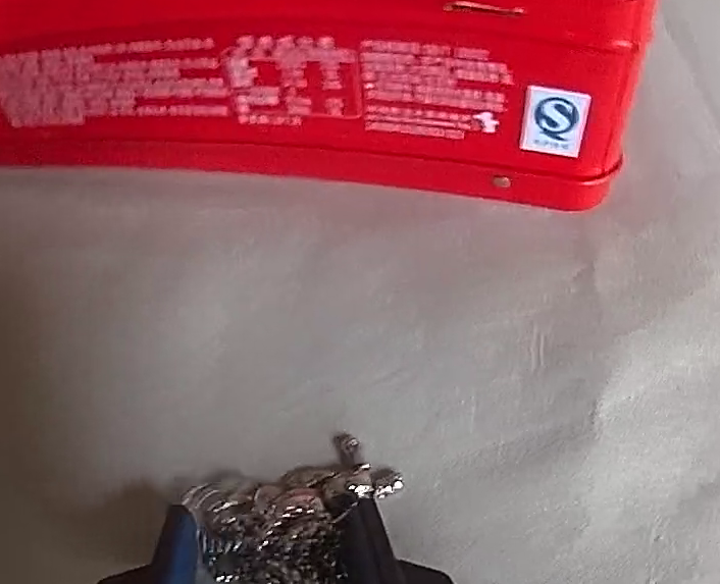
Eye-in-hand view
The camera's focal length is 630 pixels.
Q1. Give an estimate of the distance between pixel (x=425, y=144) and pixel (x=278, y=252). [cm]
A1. 4.9 cm

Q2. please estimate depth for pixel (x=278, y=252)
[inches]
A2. 6.5 in

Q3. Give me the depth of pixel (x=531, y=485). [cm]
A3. 12.4 cm

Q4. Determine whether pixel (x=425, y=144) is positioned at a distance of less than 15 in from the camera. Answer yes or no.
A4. yes

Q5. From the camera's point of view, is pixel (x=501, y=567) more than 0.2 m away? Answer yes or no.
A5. no

